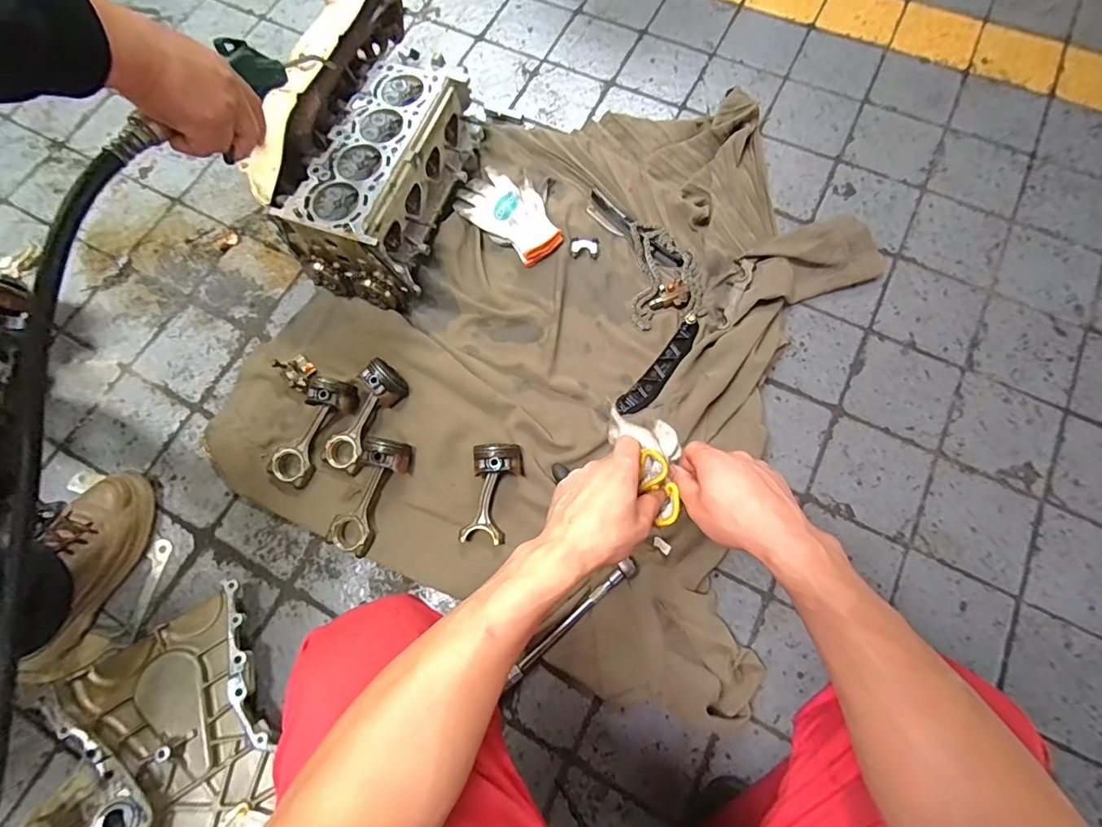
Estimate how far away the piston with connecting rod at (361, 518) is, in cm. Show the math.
Edges: (394, 440), (348, 553)
Real size ≈ 18.4 cm
Apparent size = √((394 - 348)² + (553 - 440)²) = 122 px
Focal length ≈ 480 px
Depth = focal length · real size / apparent size = 480 · 18.4 / 122 = 72.4 cm
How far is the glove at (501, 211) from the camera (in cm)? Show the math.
Edges: (470, 180), (557, 248)
Real size ≈ 20.1 cm
Apparent size = √((557 - 470)² + (248 - 180)²) = 110 px
Depth = focal length · real size / apparent size = 480 · 20.1 / 110 = 87.7 cm
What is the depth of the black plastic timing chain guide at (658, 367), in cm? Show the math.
Edges: (698, 323), (622, 415)
Real size ≈ 19.6 cm
Apparent size = √((698 - 622)² + (415 - 323)²) = 119 px
Depth = focal length · real size / apparent size = 480 · 19.6 / 119 = 79.1 cm
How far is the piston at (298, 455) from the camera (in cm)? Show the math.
Edges: (340, 381), (286, 485)
Real size ≈ 18.6 cm
Apparent size = √((340 - 286)² + (485 - 381)²) = 117 px
Depth = focal length · real size / apparent size = 480 · 18.6 / 117 = 76.3 cm
